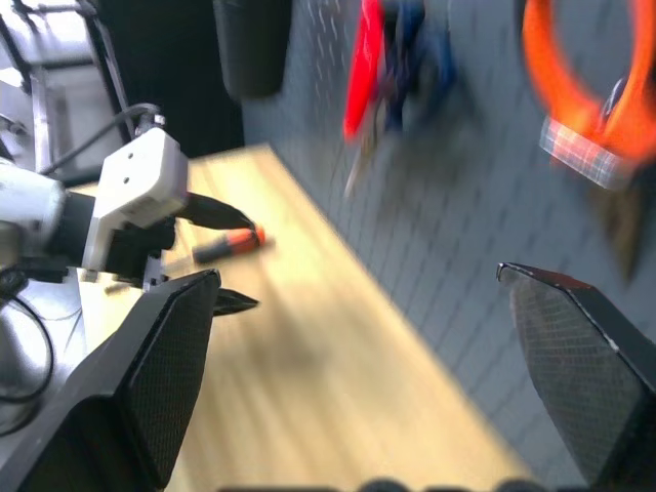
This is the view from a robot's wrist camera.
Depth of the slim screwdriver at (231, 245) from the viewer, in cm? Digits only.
47.2
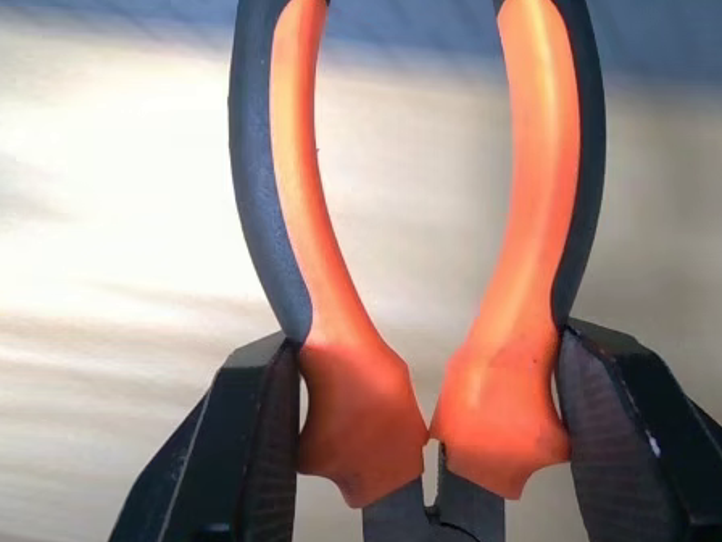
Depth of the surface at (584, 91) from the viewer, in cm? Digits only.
8.8
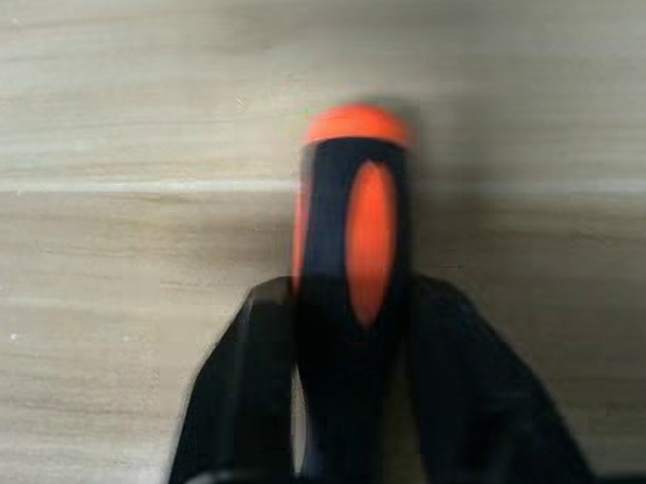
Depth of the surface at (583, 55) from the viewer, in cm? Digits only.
11.9
